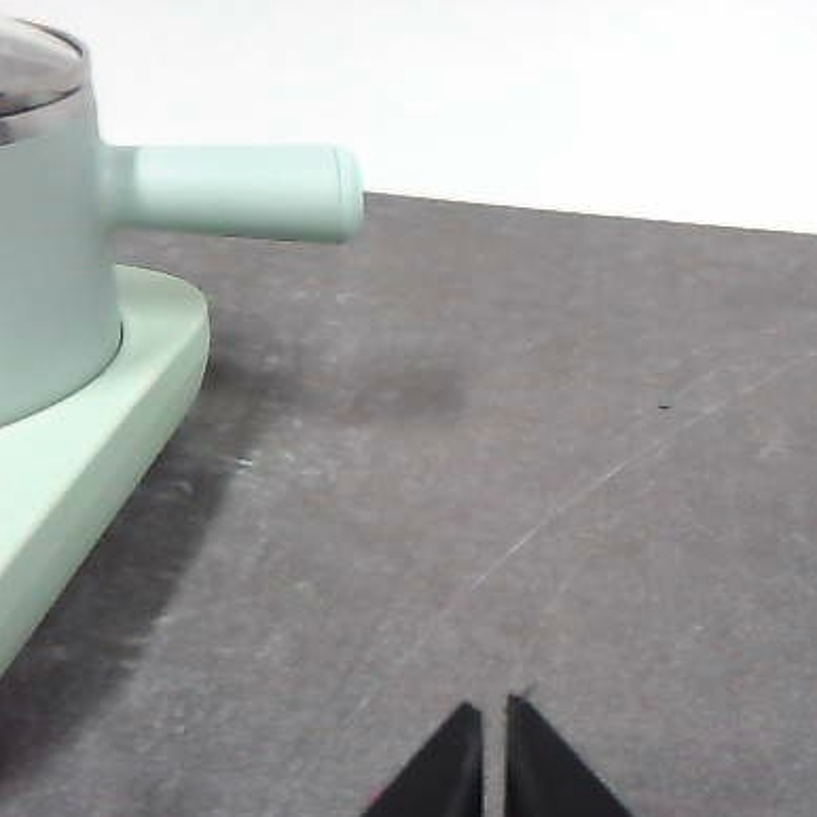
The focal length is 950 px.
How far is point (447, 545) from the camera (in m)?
0.345
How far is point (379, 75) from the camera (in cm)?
65.0
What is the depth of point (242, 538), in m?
0.339
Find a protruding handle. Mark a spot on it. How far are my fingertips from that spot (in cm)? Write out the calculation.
Where the fingertips would meet: at (496, 734), depth: about 12.3 cm
Protruding handle: at (271, 191), depth: about 31.2 cm
Ahead = object depth - fingertip depth = 31.2 - 12.3 = 18.9 cm
Right of the fingertips: about -7.2 cm
Down from the fingertips: about -13.2 cm
Straight-line distance = sqrt(ahead^2 + right^2 + down^2) = sqrt(18.9^2 + (-7.2)^2 + (-13.2)^2) = 24.2 cm
